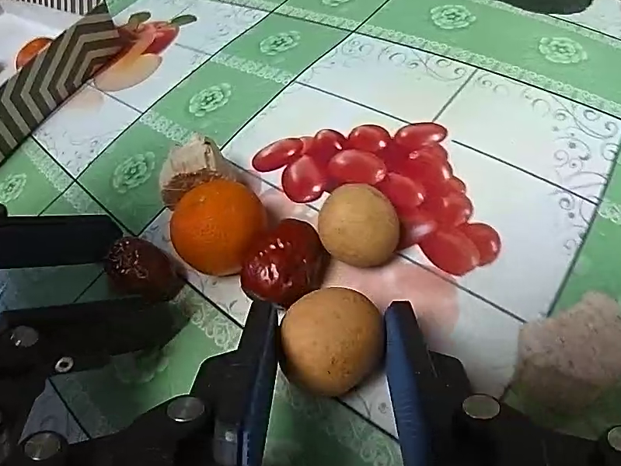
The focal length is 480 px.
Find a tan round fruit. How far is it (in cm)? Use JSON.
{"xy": [333, 329], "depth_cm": 10.8}
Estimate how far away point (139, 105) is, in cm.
22.6
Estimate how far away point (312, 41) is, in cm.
22.9
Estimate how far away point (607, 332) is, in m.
0.098
